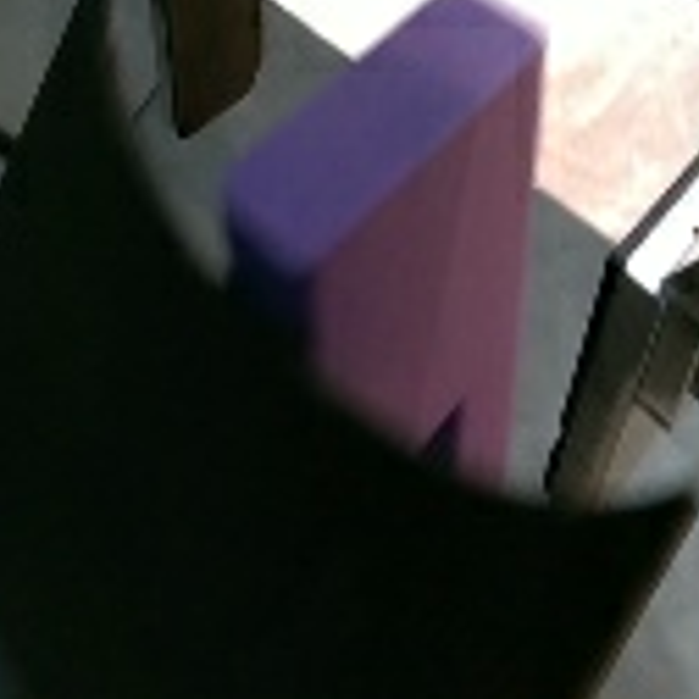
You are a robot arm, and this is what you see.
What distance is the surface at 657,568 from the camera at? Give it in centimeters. around 9.4 cm
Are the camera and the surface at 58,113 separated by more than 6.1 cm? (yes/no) yes
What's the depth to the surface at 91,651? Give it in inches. around 5.0 in
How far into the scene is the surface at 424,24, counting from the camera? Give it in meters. around 0.139 m
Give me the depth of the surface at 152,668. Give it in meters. around 0.121 m
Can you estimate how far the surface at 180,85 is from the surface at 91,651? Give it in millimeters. around 73 mm
